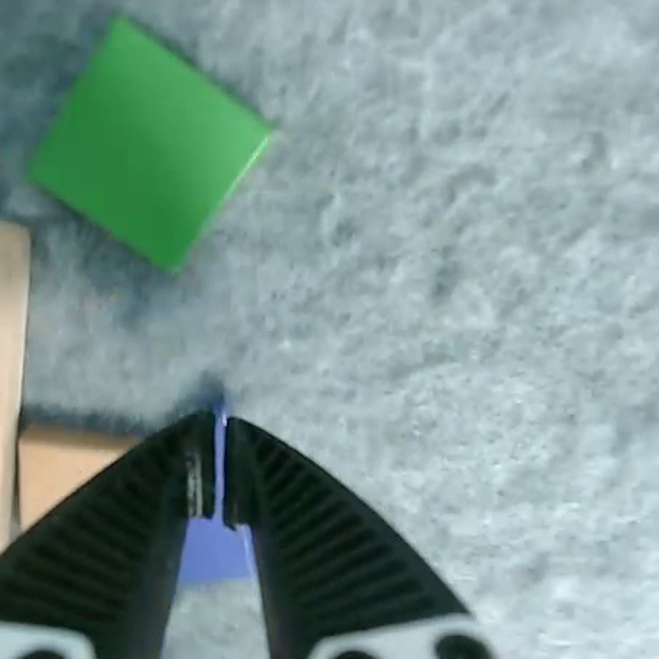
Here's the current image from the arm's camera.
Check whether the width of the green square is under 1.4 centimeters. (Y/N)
N.
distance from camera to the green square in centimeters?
12.4 centimeters.
